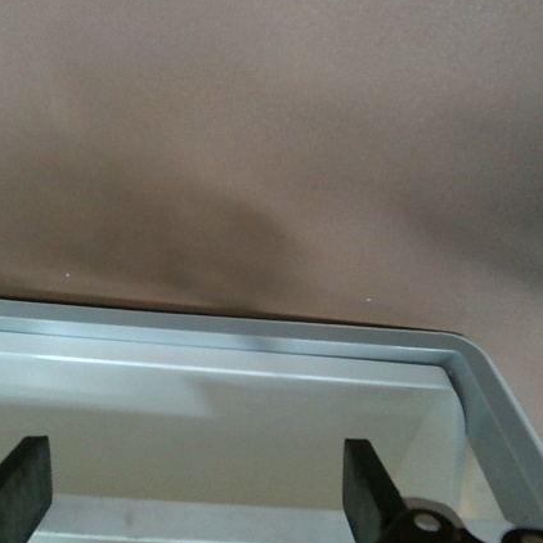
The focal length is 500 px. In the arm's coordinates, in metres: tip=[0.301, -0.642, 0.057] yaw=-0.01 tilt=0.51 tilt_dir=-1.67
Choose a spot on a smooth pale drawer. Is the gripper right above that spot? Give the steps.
Smooth pale drawer: pixel (198, 413)
Going straight down, the gripper lands at: (198, 466)
Error right in the picture: about -0.005 m
Error up in the picture: about -0.022 m, ignoring height (the point only appears above the landing spot because of the viewpoint)
Picture right, in the arm's axes = (cos(yaw), sin(yaw)) = (cos(-0.01), sin(-0.01)) = (1.000, -0.010)
Picture up, in the arm's axes = (-sin(yaw), cos(yaw)) = (0.010, 1.000)
Move = error right * picture right + error up * picture up = -0.005 * (1.000, -0.010) + (-0.022) * (0.010, 1.000) = (-0.005, -0.022) m
Target = tip + move = (0.301, -0.642) + (-0.005, -0.022) = (0.296, -0.664) m
Length of the move = sqrt((-0.005)^2 + (-0.022)^2) = 0.023 m
Lined up (within 0.02 m)? 0.023 >= 0.02, so no
